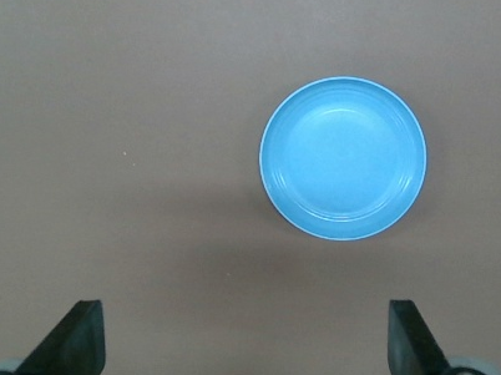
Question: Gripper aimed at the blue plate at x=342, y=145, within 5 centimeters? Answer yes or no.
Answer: no

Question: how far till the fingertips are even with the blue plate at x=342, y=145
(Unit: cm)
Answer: The blue plate at x=342, y=145 lies ahead of the gripper tips, along the gripper axis, by 42.9 centimeters.

